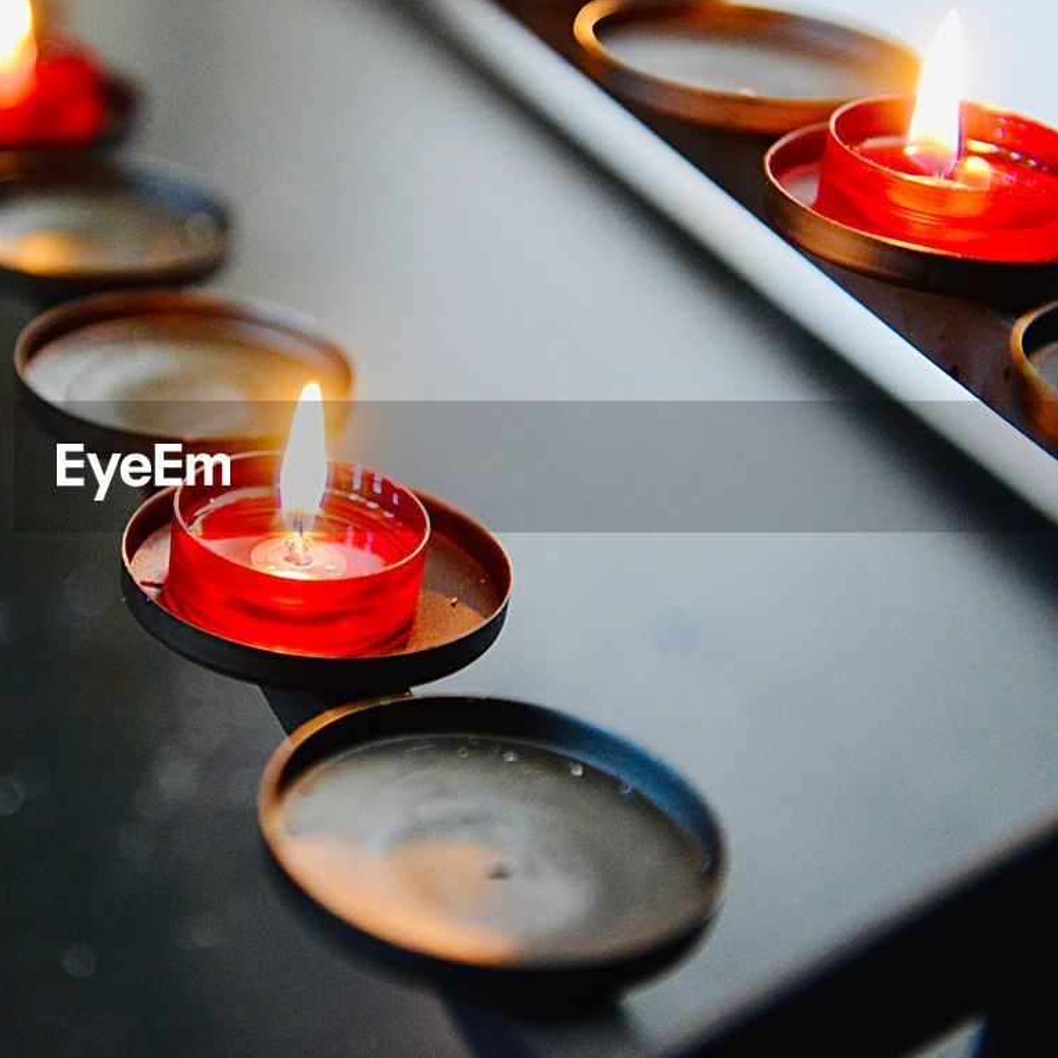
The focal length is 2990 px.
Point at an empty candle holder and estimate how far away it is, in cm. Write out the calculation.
Pixel: (491, 845)
Edge pixels: (261, 789), (718, 895)
Apparent size = √((718 − 261)² + (895 − 789)²) = 469 px
Physical size ≈ 6.2 cm
Depth = focal length × physical size ÷ apparent size = 2990 × 6.2 ÷ 469 = 39.5 cm
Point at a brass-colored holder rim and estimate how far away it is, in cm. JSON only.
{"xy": [997, 283], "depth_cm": 42.4}
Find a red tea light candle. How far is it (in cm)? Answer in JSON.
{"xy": [951, 167], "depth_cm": 44.7}
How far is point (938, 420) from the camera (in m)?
0.61
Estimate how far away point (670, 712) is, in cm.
57.9
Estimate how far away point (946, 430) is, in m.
0.60
